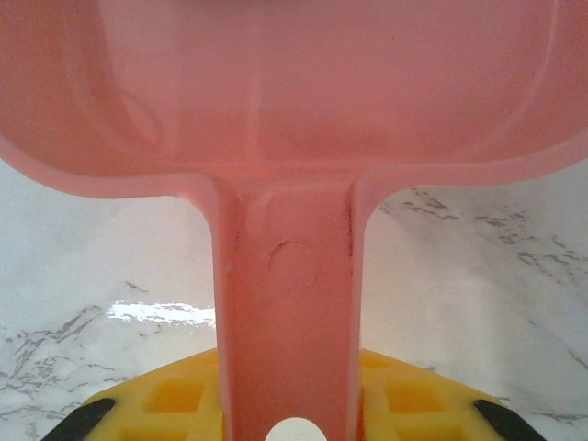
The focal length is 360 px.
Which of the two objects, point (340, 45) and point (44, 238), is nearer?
point (340, 45)

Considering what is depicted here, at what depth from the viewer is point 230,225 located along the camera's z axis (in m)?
0.064

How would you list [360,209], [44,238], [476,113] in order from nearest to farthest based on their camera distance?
[360,209], [476,113], [44,238]

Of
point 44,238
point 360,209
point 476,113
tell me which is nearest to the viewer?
point 360,209

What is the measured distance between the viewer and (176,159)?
0.102 metres

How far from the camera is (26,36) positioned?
0.283ft

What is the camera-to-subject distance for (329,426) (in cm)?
6.7

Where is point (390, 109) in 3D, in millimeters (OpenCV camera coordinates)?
(26, -30, 96)

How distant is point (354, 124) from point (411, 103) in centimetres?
1.6

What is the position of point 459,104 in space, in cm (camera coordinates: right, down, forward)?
(4.3, -3.1, 9.4)

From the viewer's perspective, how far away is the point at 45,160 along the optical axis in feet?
0.224

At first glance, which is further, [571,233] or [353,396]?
[571,233]

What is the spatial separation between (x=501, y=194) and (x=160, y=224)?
0.326 feet

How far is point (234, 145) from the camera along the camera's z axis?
0.100m

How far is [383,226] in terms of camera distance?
103 millimetres

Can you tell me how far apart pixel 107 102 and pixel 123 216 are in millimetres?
34

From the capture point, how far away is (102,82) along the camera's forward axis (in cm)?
9.9

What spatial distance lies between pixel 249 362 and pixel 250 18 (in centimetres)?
8.7

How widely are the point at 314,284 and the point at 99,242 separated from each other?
0.267 feet

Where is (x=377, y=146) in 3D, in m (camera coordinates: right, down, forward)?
(0.022, -0.021, 0.097)

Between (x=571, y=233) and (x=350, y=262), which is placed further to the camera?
(x=571, y=233)

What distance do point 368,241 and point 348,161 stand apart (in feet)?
0.078

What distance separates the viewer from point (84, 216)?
0.114m
